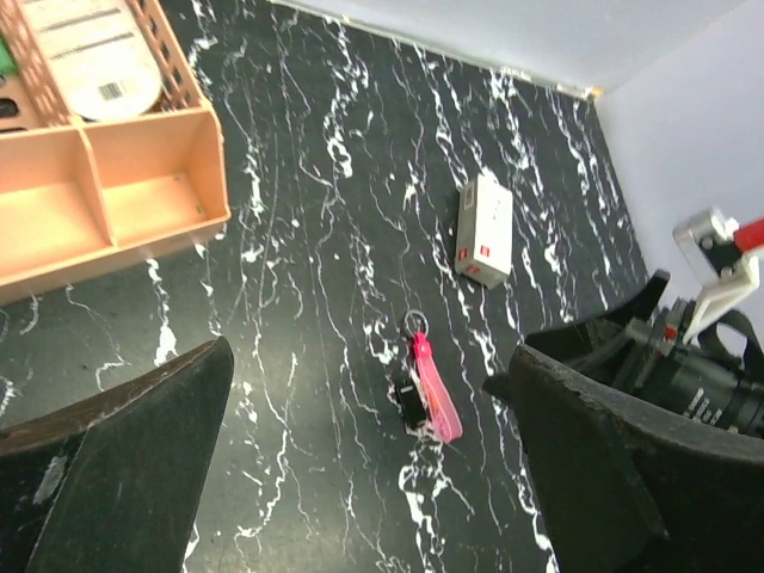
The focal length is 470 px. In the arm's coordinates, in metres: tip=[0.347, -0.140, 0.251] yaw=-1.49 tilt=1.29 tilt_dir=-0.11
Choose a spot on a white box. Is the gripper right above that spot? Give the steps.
White box: at (484, 229)
Where the gripper would land: (194, 411)
Offset right in the picture ≈ 0.265 m
Offset up in the picture ≈ 0.205 m
Picture right, in the arm's axes = (cos(yaw), sin(yaw)) = (cos(-1.49), sin(-1.49)) = (0.081, -0.997)
Picture up, in the arm's axes = (-sin(yaw), cos(yaw)) = (0.997, 0.081)
Move = offset right × picture right + offset up × picture up = 0.265 × (0.081, -0.997) + 0.205 × (0.997, 0.081) = (0.226, -0.248) m
Goal = tip + move = (0.347, -0.140) + (0.226, -0.248) = (0.573, -0.388) m
Length of the move = √(0.226² + (-0.248)²) = 0.336 m
Lined up (within 0.02 m)? 0.336 ≥ 0.02, so no
